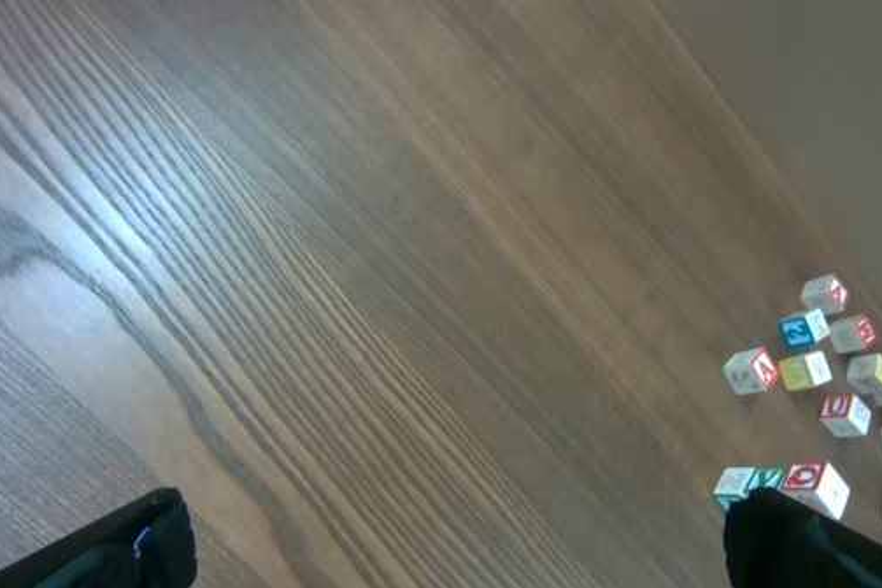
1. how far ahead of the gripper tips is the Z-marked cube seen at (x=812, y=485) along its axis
Estimated 24.7 cm.
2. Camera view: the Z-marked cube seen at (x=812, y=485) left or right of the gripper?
Right!
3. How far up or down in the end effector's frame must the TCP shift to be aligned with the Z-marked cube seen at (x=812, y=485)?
Move the gripper 22.0 cm down.
